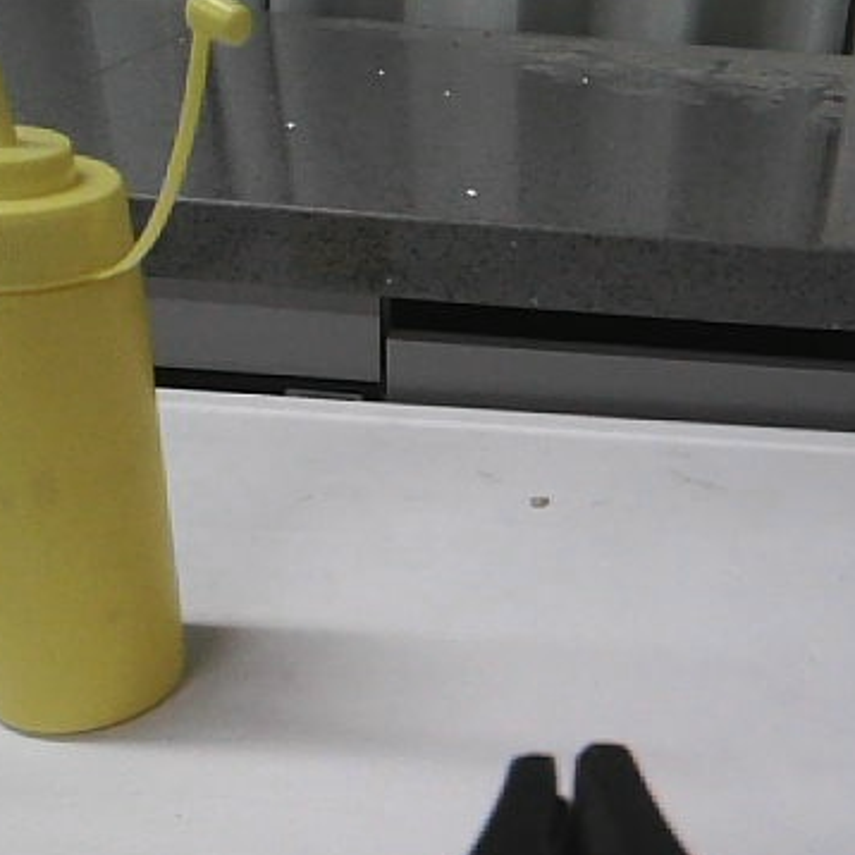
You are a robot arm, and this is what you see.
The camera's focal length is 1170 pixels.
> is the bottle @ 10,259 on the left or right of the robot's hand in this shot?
Left.
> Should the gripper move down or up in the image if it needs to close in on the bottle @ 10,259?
Up.
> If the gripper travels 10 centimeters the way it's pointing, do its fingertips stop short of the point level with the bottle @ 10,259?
Yes.
